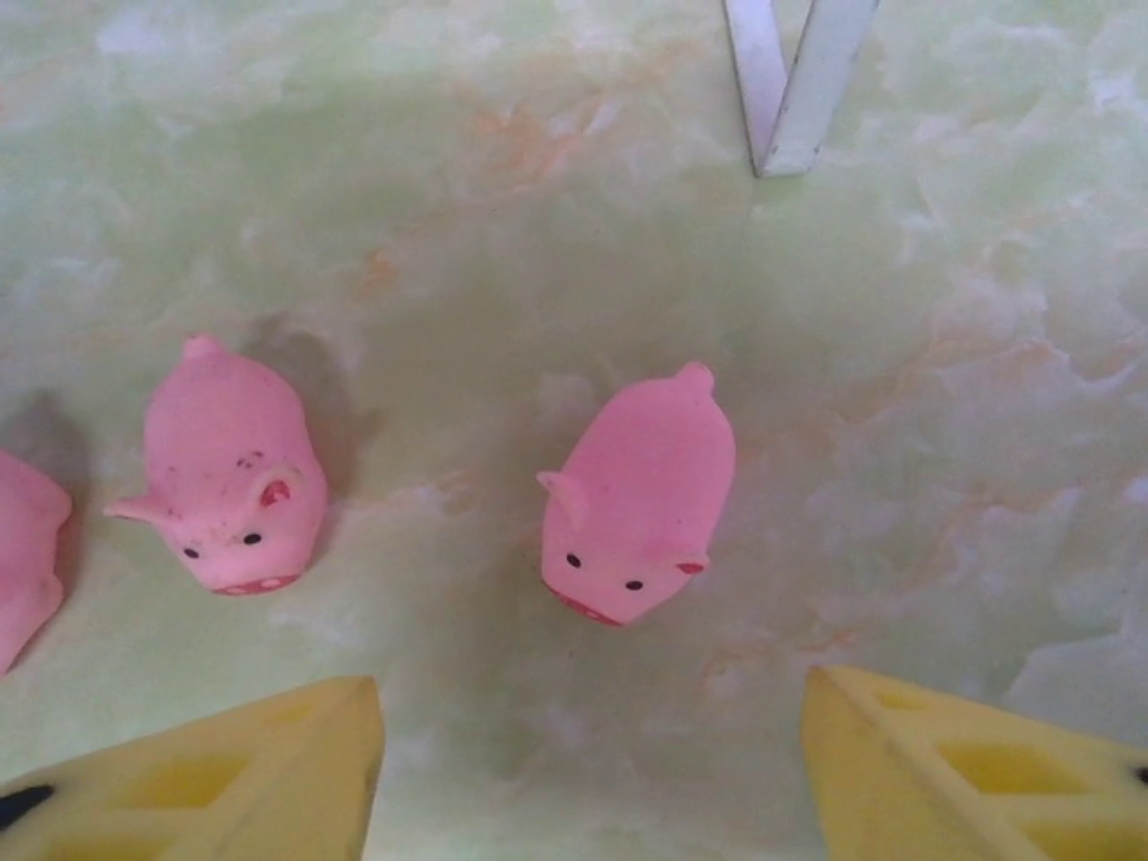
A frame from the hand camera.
Do you know how wide the pink pig toy seen at [639, 492] is?
Roughly 32 mm.
Guess the length of the pink pig toy seen at [639, 492].
Roughly 46 mm.
Estimate the camera's range to the pink pig toy seen at [639, 492].
Roughly 123 mm.
Camera distance of the white shelf leg?
Roughly 145 mm.
